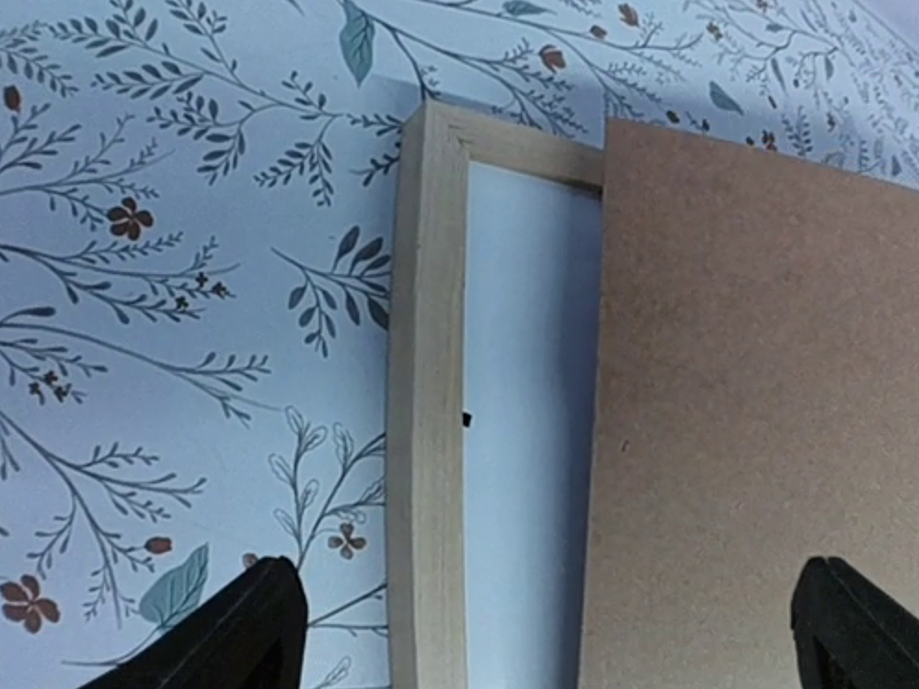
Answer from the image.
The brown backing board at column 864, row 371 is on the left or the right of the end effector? Right!
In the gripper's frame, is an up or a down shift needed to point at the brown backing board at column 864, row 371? Down.
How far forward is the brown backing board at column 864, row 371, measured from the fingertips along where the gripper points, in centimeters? 14.0 cm forward.
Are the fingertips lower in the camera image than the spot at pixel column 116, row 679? No.
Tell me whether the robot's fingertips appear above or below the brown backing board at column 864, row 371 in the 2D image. Below.
